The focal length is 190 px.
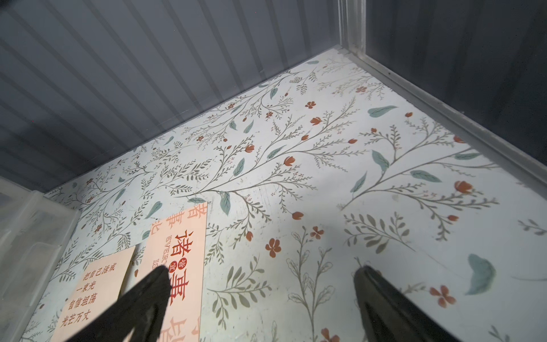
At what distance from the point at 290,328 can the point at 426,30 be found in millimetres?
395

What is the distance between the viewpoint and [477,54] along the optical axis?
0.232 metres

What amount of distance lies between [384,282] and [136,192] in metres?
0.385

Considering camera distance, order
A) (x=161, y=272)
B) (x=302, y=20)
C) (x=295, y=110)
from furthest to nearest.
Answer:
1. (x=302, y=20)
2. (x=295, y=110)
3. (x=161, y=272)

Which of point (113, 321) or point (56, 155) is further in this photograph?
point (56, 155)

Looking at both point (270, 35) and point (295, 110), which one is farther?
point (270, 35)

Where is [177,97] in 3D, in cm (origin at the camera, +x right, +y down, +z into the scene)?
(-20.3, -15.3, 44.6)

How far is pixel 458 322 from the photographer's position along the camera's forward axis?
0.125m

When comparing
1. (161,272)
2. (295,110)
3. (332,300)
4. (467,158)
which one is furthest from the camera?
(295,110)

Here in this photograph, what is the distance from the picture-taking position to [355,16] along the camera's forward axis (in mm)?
396

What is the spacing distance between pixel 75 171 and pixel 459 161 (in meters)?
0.783

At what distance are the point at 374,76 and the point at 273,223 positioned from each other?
0.879 ft

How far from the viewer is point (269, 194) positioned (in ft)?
0.782

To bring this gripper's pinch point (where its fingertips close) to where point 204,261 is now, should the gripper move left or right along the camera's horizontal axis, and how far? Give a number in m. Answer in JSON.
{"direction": "left", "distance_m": 0.068}

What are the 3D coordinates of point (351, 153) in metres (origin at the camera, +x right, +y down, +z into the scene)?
(0.104, -0.017, 0.231)

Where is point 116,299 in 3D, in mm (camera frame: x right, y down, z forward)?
(-176, 144, 226)

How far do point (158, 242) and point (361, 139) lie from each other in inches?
11.45

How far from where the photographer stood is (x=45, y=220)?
32.0 centimetres

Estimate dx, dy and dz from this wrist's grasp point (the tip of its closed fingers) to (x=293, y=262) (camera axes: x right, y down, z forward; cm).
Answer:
(2.6, 3.3, 8.7)

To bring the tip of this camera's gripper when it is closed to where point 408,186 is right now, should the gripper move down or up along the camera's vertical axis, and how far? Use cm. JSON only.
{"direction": "up", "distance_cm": 3.4}

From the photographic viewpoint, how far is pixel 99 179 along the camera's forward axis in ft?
1.403

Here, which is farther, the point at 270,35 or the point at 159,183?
the point at 270,35

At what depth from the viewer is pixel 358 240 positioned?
0.568 ft

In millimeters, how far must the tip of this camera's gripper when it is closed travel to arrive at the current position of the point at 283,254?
100

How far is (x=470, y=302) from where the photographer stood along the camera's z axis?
0.128m

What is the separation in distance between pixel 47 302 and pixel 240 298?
0.290 m

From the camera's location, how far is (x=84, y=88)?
398 mm
